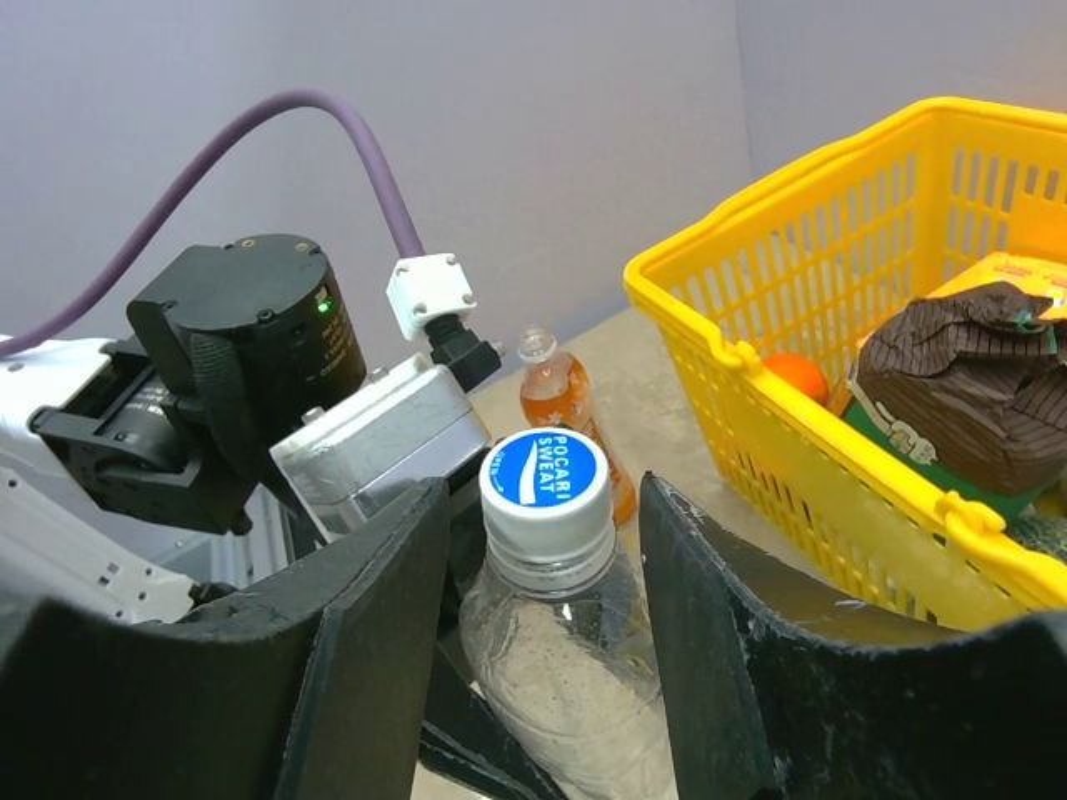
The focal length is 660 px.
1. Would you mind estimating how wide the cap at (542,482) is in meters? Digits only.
0.028
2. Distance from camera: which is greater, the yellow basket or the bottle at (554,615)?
yellow basket
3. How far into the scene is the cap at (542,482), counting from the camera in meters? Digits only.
0.142
